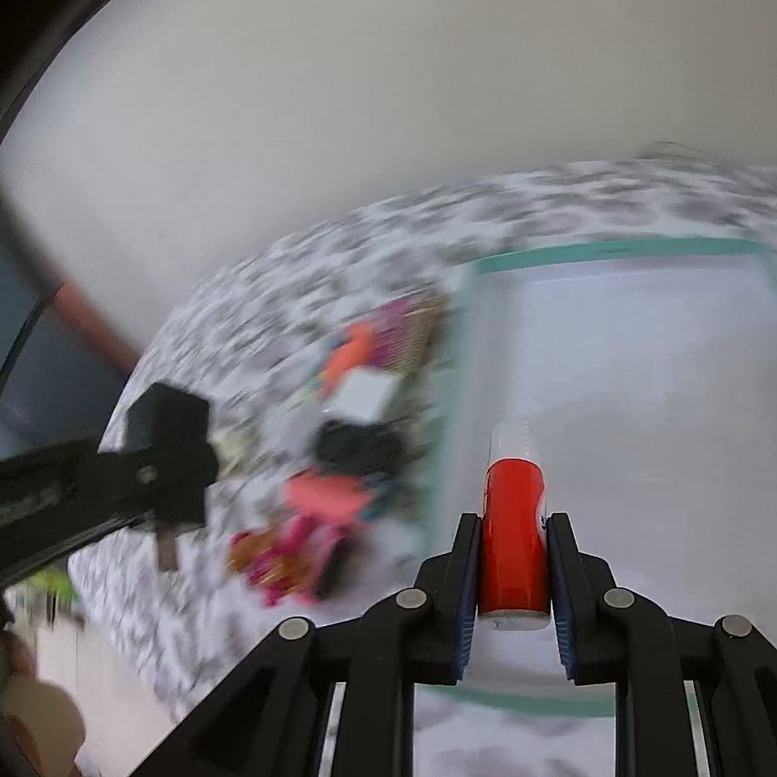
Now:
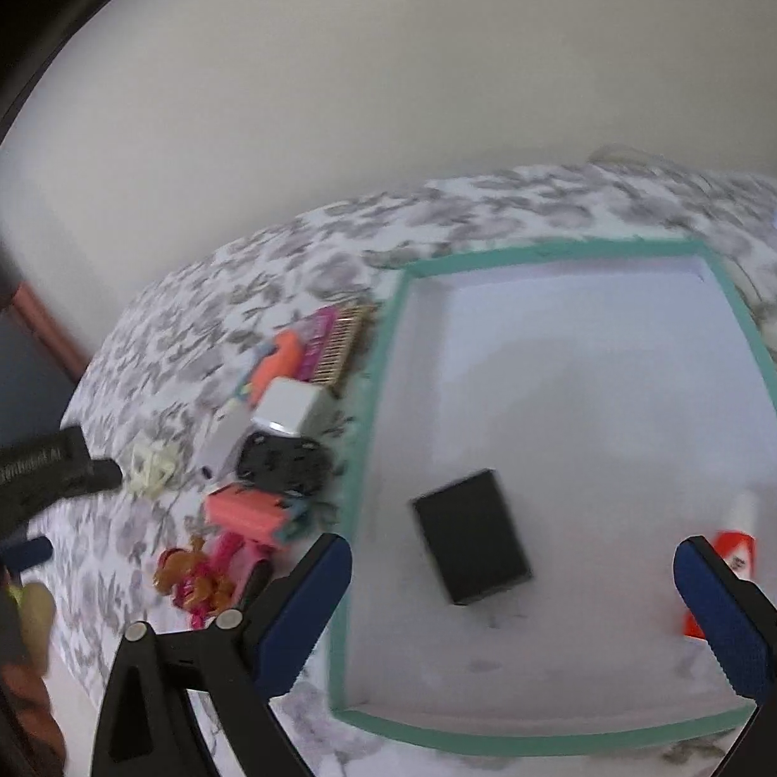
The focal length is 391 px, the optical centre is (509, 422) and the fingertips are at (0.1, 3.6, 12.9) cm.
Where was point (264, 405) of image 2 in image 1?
[339, 393]
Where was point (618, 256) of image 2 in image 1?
[676, 253]
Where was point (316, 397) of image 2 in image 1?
[391, 385]
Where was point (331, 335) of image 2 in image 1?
[403, 326]
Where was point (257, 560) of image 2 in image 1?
[336, 539]
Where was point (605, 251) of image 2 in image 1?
[665, 248]
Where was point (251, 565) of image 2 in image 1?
[330, 545]
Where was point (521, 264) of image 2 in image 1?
[586, 260]
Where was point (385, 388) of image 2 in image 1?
[463, 378]
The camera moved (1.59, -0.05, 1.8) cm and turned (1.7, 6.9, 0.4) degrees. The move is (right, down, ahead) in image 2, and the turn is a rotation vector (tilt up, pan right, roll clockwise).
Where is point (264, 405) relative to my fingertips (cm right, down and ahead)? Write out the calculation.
Match in image 1: (339, 393)
Lens distortion: too large to triangulate
Depth by eye ≈ 22.7 cm
Right of the camera ≈ -16.6 cm
Down from the camera ≈ -1.2 cm
Offset = (right, down, depth) - fingertips = (-16.6, -1.2, 22.7) - (0.1, 3.6, 12.9) = (-16.7, -4.8, 9.8) cm
Is that point where the fingertips would close? no
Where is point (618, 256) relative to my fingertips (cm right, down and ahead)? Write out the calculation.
Match in image 1: (676, 253)
Lens distortion: too large to triangulate
Depth by eye ≈ 26.6 cm
Right of the camera ≈ 8.2 cm
Down from the camera ≈ -12.5 cm
Offset = (right, down, depth) - fingertips = (8.2, -12.5, 26.6) - (0.1, 3.6, 12.9) = (8.1, -16.1, 13.7) cm
Is that point where the fingertips would close? no
